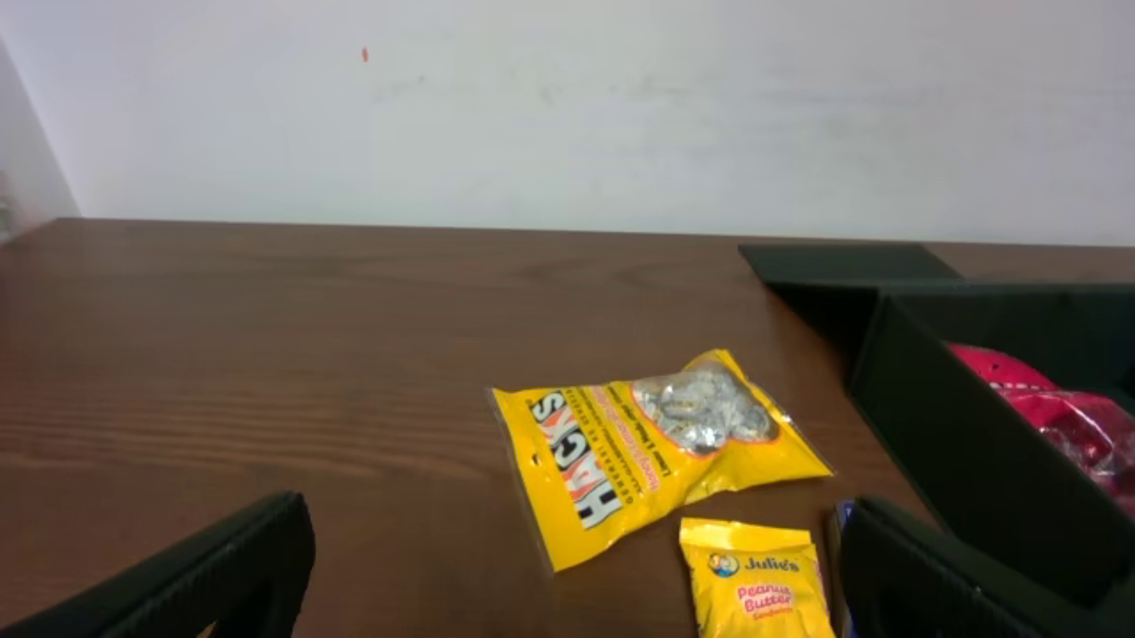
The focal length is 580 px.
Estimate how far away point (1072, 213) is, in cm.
61.7
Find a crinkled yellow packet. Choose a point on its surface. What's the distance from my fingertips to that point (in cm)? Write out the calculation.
Where the fingertips would meet: pixel (566, 523), depth ~ 9.5 cm
Crinkled yellow packet: pixel (754, 566), depth ~ 25.3 cm
Ahead = object depth - fingertip depth = 25.3 - 9.5 = 15.8 cm
Right of the fingertips ~ 8.1 cm
Down from the fingertips ~ 7.5 cm
Distance = sqrt(ahead**2 + right**2 + down**2) = sqrt(15.8**2 + 8.1**2 + 7.5**2) = 19.3 cm
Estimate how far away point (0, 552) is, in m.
0.273
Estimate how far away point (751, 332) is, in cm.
45.9
